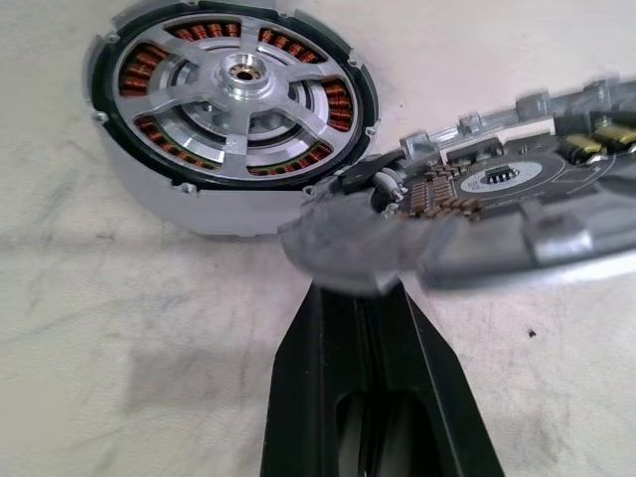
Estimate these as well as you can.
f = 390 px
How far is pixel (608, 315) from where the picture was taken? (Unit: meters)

It's roughly 0.154m from the lens.

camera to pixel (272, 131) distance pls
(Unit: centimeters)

Somewhere near 13.4cm.

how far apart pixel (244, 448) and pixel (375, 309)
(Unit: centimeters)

~6.6cm

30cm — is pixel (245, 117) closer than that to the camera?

yes

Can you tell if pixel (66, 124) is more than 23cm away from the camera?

no

